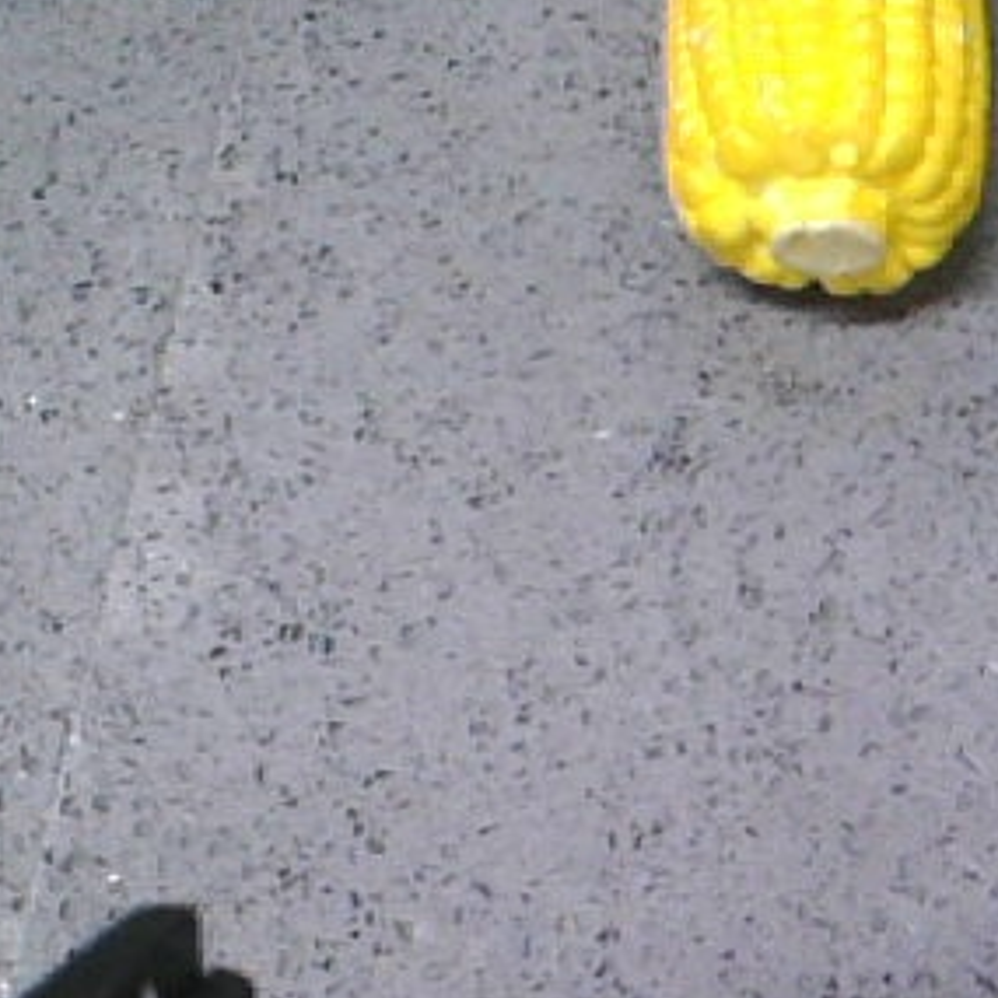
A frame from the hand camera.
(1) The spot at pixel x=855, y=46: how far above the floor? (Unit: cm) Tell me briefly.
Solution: It's 4.4 cm up.
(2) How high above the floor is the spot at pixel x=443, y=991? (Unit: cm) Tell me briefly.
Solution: It's 0.0 cm up.
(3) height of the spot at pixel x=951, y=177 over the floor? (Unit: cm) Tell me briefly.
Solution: Its height is 3.0 cm.
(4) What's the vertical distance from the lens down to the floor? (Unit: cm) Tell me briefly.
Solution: It's 23.8 cm up.
